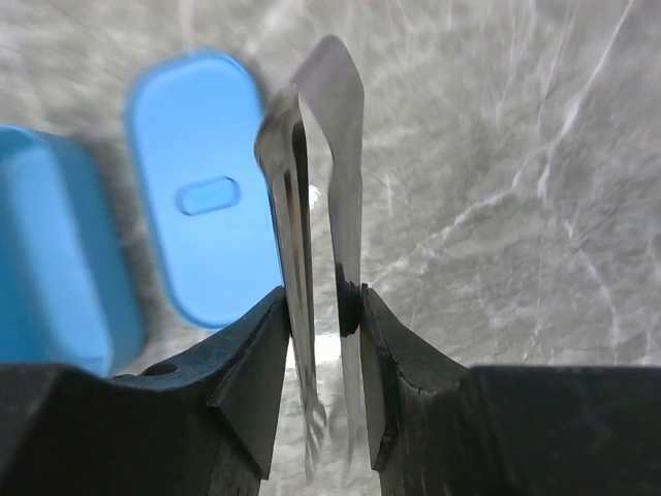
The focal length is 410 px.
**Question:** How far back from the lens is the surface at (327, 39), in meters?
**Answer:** 0.260

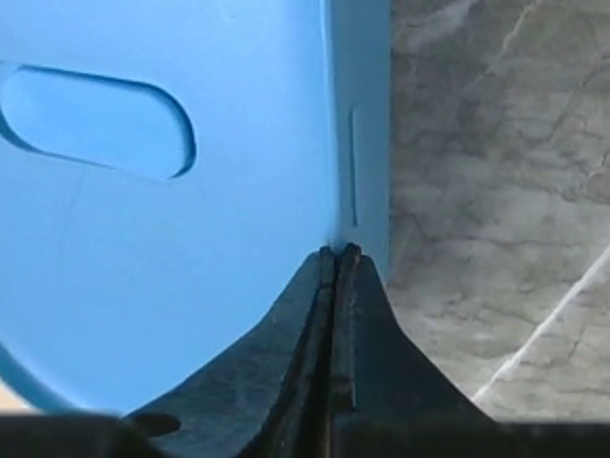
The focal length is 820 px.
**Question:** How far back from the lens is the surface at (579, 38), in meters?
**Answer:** 0.163

